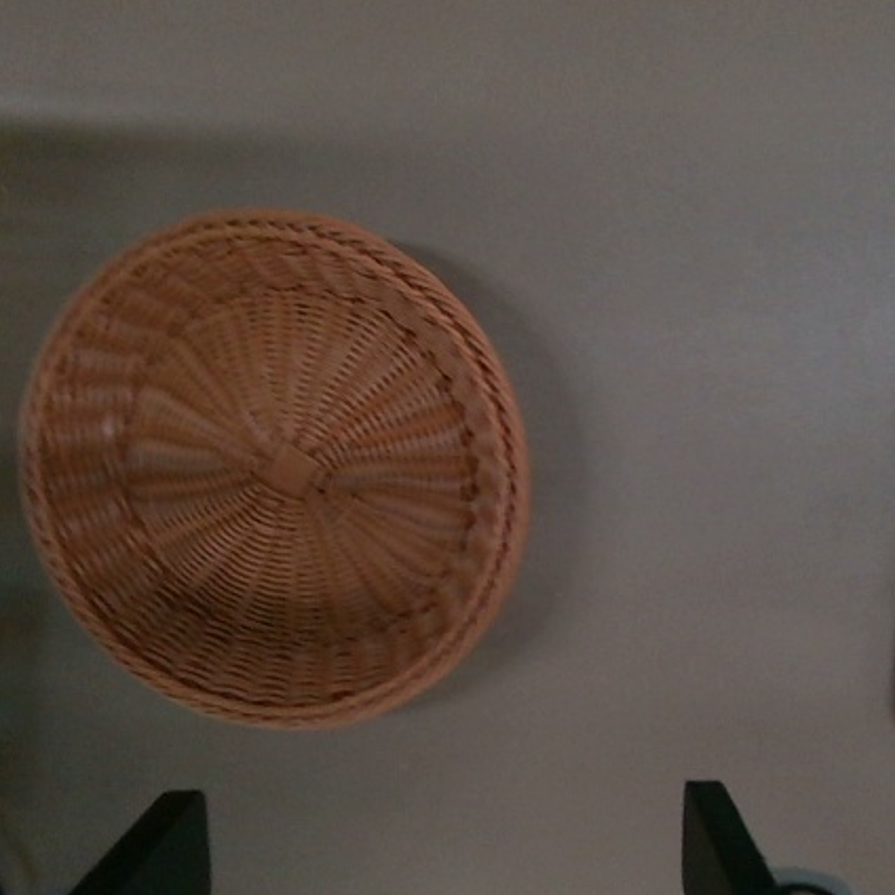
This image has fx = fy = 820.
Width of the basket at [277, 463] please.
29.0 cm

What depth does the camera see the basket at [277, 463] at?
50.0 cm

